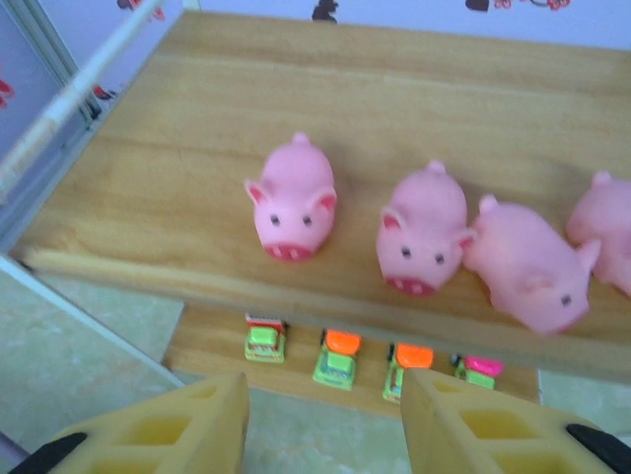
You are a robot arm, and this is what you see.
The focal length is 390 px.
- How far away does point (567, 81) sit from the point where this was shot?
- Approximately 8.3 inches
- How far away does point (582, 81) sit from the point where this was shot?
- Approximately 8.3 inches
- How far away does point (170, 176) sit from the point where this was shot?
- Approximately 7.0 inches
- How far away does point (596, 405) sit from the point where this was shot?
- Approximately 16.9 inches
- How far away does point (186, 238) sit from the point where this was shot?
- Approximately 6.3 inches
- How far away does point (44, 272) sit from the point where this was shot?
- Approximately 6.3 inches
